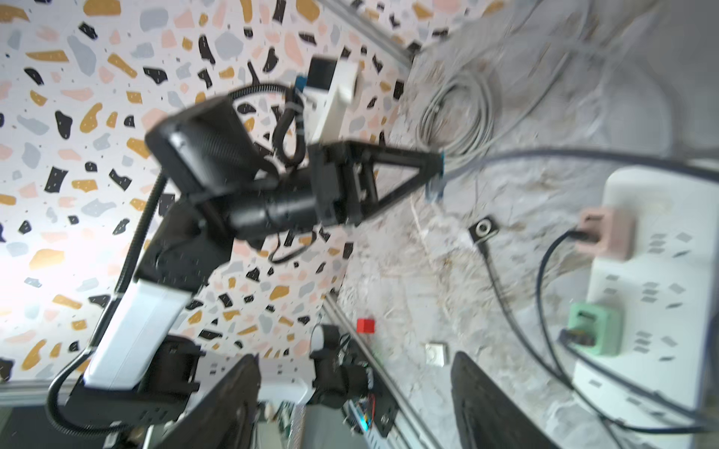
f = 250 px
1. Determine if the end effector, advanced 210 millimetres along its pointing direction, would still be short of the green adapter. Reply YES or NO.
NO
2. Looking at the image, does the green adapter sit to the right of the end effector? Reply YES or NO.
YES
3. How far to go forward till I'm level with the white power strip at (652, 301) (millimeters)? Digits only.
110
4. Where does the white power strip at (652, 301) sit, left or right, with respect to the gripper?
right
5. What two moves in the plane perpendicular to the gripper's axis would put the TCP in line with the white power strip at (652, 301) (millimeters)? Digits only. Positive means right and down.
(263, 70)
